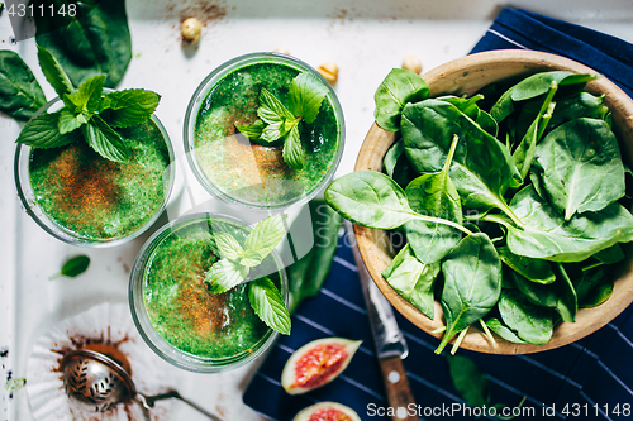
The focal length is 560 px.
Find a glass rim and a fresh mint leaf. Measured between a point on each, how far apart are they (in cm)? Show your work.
Glass rim: pixel (204, 95), depth ≈ 29.9 cm
Fresh mint leaf: pixel (44, 133), depth ≈ 28.6 cm
Difference in the image plane ≈ 8.1 cm
Depth difference = 29.9 - 28.6 = 1.3 cm
Total distance = √(difference in the image plane² + depth difference²) = √(8.1² + 1.3²) = 8.2 cm
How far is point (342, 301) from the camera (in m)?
0.318
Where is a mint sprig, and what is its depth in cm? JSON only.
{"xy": [87, 114], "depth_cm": 28.2}
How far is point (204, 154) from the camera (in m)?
0.299
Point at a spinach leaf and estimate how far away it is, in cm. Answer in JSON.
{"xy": [375, 201], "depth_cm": 24.2}
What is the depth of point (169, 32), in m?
0.325
